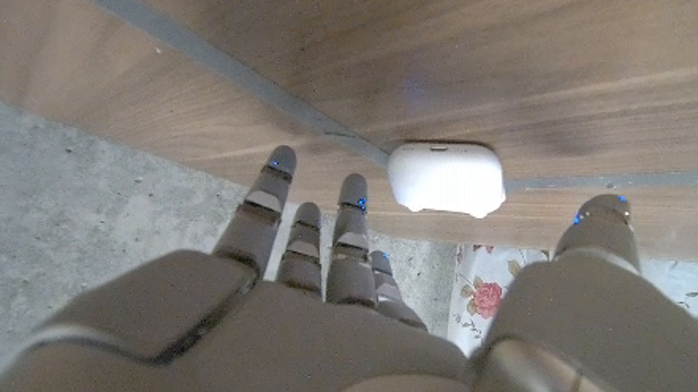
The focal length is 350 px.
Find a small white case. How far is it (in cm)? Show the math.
Location: (445, 174)
Edges: (389, 176), (503, 182)
Apparent size = sqrt((503 - 389)^2 + (182 - 176)^2) = 114 px
Actual size: about 5.7 cm
Depth = focal length * actual size / apparent size = 350 * 5.7 / 114 = 17.5 cm
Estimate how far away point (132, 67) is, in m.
0.157
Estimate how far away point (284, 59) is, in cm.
12.9
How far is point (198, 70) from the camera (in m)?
0.148
